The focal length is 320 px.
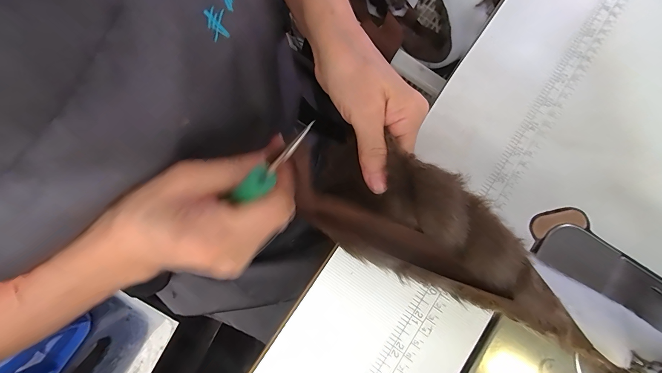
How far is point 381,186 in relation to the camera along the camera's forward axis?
0.689 ft

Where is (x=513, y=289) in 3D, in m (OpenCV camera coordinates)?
(0.113, 0.064, 0.196)

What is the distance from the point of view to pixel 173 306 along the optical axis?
40.2cm

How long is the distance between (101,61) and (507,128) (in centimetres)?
26.7

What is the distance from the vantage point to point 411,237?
201mm

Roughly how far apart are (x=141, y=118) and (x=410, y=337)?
0.711 feet

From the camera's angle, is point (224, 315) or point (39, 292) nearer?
point (39, 292)

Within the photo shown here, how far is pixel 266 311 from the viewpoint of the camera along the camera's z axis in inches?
15.33

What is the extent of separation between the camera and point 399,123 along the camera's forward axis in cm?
20.2

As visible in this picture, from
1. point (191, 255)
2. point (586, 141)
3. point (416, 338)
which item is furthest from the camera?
point (586, 141)

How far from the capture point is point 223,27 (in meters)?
0.177

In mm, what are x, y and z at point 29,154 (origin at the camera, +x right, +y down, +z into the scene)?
(-126, -13, 133)

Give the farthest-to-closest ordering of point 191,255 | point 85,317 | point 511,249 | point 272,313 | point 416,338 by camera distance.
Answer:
point 85,317, point 272,313, point 416,338, point 511,249, point 191,255

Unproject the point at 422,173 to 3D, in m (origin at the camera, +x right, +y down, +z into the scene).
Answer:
(0.055, -0.008, 0.193)

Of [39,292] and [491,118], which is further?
[491,118]

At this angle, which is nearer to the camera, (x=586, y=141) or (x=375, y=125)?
(x=375, y=125)

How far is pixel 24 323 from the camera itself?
7.90 inches

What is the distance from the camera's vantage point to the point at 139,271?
19.1 centimetres

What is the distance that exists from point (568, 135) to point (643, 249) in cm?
10.0

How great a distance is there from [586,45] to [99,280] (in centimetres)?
39.9

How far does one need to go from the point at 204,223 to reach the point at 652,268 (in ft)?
1.026

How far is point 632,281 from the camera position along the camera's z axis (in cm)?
23.5

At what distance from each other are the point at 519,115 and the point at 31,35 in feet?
0.966
